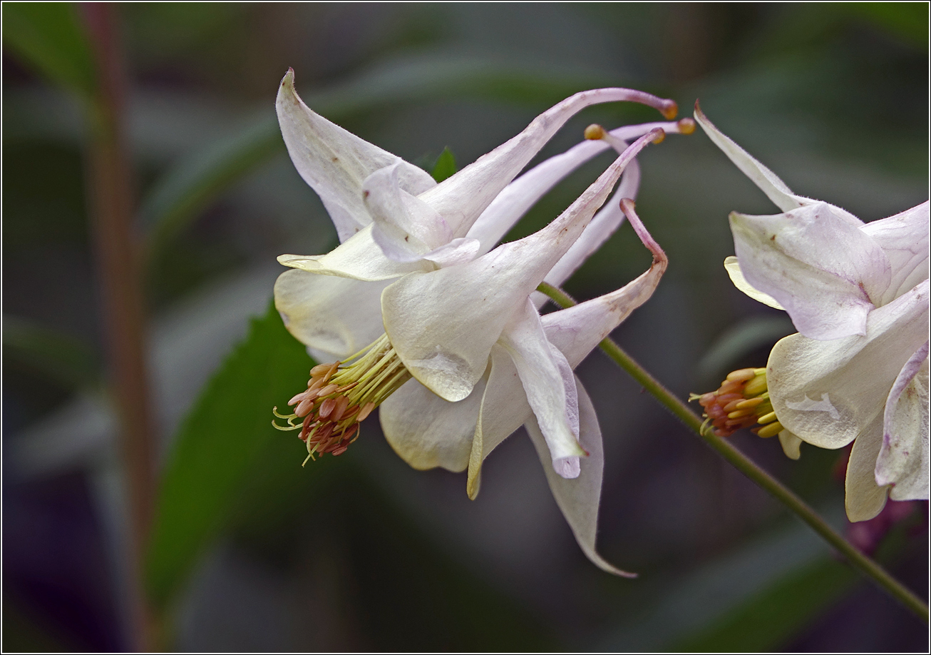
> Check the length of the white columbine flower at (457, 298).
about 2.1 inches
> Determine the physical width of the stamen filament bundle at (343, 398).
about 0.3 inches
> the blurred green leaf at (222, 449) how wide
about 0.6 inches
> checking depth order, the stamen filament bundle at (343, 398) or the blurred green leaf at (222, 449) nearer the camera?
the stamen filament bundle
